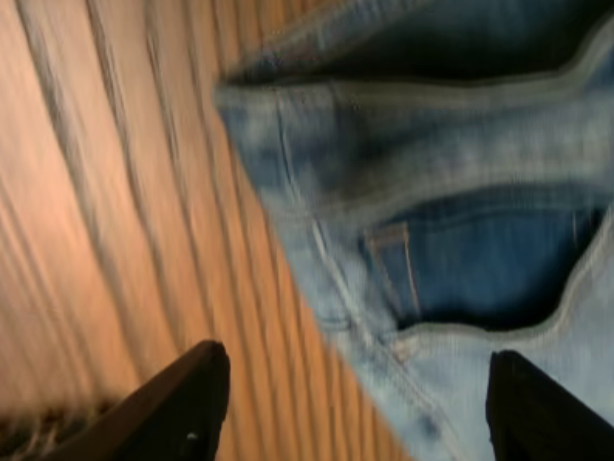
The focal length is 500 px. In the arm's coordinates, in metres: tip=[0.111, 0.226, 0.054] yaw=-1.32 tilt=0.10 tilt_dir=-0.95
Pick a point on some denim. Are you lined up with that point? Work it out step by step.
Denim: pixel (543, 130)
Spot straight below the gripper: (338, 213)
Offset right in the picture ≈ 0.061 m
Offset up in the picture ≈ 0.026 m
Picture right, in the arm's axes = (cos(yaw), sin(yaw)) = (cos(-1.32), sin(-1.32)) = (0.248, -0.969)
Picture up, in the arm's axes = (-sin(yaw), cos(yaw)) = (0.969, 0.248)
Move = offset right × picture right + offset up × picture up = 0.061 × (0.248, -0.969) + 0.026 × (0.969, 0.248) = (0.040, -0.053) m
Target = tip + move = (0.111, 0.226) + (0.040, -0.053) = (0.151, 0.173) m
Distance to move = √(0.040² + (-0.053)²) = 0.066 m
Lined up (within 0.02 m)? 0.066 ≥ 0.02, so no
